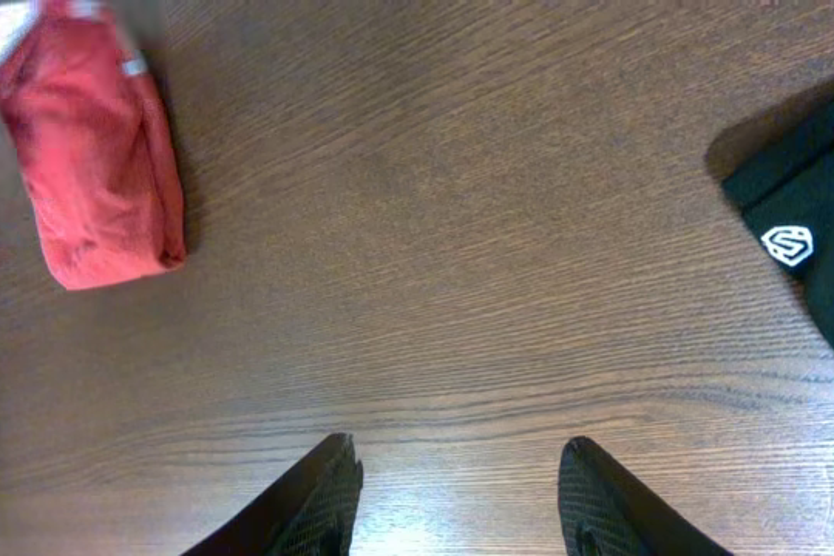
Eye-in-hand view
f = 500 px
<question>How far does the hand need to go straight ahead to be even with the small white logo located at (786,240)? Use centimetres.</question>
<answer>11 centimetres</answer>
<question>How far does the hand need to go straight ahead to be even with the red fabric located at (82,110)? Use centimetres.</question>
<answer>24 centimetres</answer>
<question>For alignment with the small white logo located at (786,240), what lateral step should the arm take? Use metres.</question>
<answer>right by 0.12 metres</answer>
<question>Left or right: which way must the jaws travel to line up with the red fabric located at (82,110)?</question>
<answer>left</answer>
